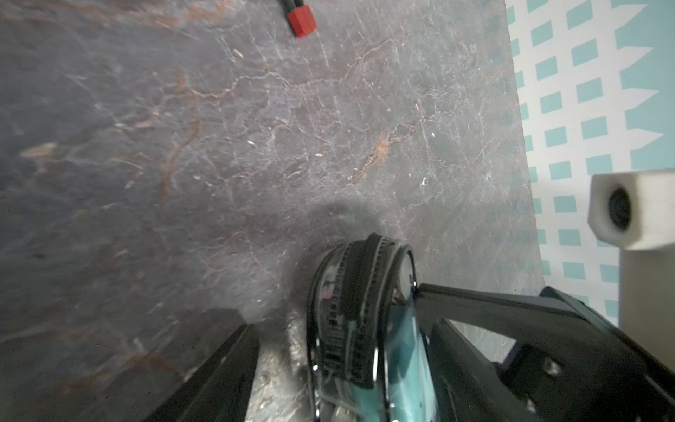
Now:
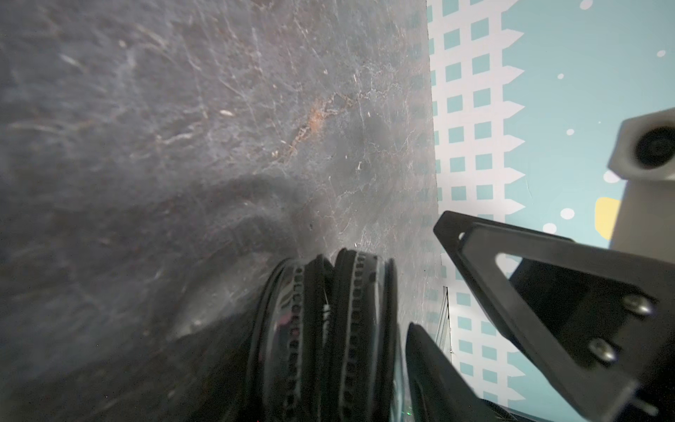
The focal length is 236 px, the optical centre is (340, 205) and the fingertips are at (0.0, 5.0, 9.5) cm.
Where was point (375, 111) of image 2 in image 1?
[440, 130]
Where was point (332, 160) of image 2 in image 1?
[396, 178]
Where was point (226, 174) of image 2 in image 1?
[318, 194]
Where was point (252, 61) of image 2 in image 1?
[334, 117]
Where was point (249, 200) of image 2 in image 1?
[333, 211]
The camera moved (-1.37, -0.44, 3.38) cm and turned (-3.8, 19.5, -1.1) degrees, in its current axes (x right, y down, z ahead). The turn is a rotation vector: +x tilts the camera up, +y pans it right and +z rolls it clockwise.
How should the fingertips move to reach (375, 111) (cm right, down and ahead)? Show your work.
Match in image 1: (440, 130)
Lens distortion: small
Without the rotation = (440, 130) rotated by (3.8, -19.5, 1.1) degrees = (357, 120)
Disparity in x = 357 − 375 = -18 px
Pixels from centre = 357 − 340 = 17 px
Depth = (focal length × move right − pixels from centre × move ahead) ÷ disparity = (236 × (-1.37) − 17 × 3.38) ÷ (-18) = (-323.32 − 57.46) ÷ (-18) = -380.78 ÷ (-18) = 21.2 cm
Right of the camera ≈ 3.1 cm
Down from the camera ≈ -7.8 cm
Offset = (right, down, depth) − fingertips = (3.1, -7.8, 21.2) − (0.0, 5.0, 9.5) = (3.1, -12.8, 11.7) cm
If I closed now, would that point be between the fingertips? no
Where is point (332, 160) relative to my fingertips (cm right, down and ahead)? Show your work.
Match in image 1: (396, 178)
Lens distortion: small
Without the rotation = (396, 178) rotated by (3.8, -19.5, 1.1) degrees = (315, 163)
Disparity in x = 315 − 332 = -17 px
Pixels from centre = 315 − 340 = -25 px
Depth = (focal length × move right − pixels from centre × move ahead) ÷ disparity = (236 × (-1.37) − (-25) × 3.38) ÷ (-17) = (-323.32 − (-84.5)) ÷ (-17) = -238.82 ÷ (-17) = 14.0 cm
Right of the camera ≈ -0.5 cm
Down from the camera ≈ -2.5 cm
Offset = (right, down, depth) − fingertips = (-0.5, -2.5, 14.0) − (0.0, 5.0, 9.5) = (-0.5, -7.5, 4.5) cm
If I closed now, would that point be between the fingertips? no
